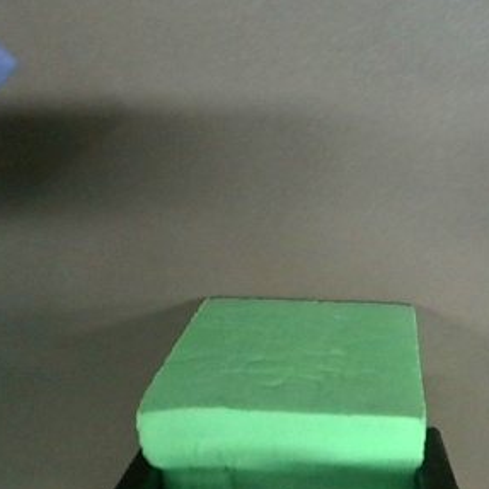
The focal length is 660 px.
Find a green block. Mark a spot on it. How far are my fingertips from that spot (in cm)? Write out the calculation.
Where the fingertips would meet: pixel (294, 456), depth: about 16.4 cm
Green block: pixel (283, 413), depth: about 12.7 cm
Ahead = object depth - fingertip depth = 12.7 - 16.4 = -3.7 cm
Right of the fingertips: about 0.0 cm
Down from the fingertips: about -2.2 cm
Distance = sqrt(ahead^2 + right^2 + down^2) = sqrt((-3.7)^2 + 0.0^2 + (-2.2)^2) = 4.3 cm
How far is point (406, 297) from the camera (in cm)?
18.9
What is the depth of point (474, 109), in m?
0.176
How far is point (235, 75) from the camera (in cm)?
17.4
